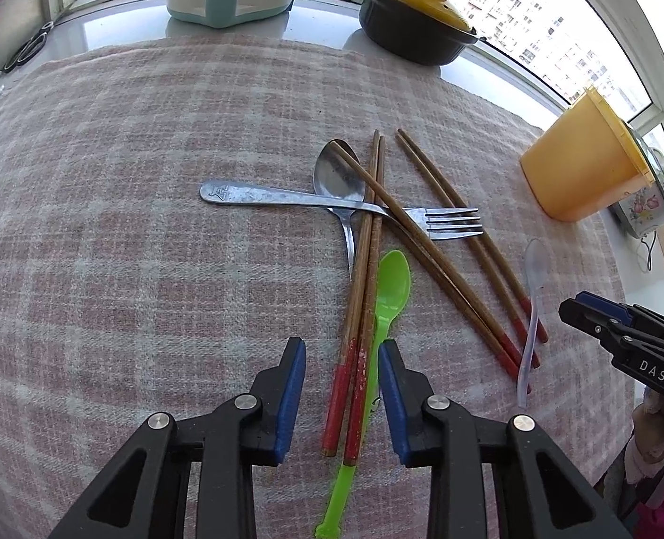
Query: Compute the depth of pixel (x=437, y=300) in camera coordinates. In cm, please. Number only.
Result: 17.9
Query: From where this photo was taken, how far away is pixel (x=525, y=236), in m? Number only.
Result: 0.234
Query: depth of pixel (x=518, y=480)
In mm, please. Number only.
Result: 44
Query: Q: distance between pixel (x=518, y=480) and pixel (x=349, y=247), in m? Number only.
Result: 0.144
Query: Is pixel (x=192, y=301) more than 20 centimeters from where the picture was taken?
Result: nope
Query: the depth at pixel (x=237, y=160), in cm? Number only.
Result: 17.1
